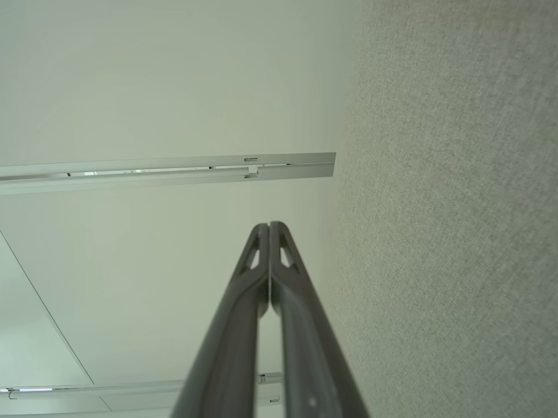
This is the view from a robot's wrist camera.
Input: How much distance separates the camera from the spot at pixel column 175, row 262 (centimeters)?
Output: 94.6 cm
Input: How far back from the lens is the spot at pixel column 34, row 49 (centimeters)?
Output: 59.5 cm
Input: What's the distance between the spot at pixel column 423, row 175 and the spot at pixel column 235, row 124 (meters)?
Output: 0.598 m
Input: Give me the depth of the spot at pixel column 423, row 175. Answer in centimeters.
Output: 21.0 cm
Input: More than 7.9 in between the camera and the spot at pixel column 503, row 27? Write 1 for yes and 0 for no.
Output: 0
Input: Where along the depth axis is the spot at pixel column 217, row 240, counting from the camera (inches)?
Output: 36.2 in
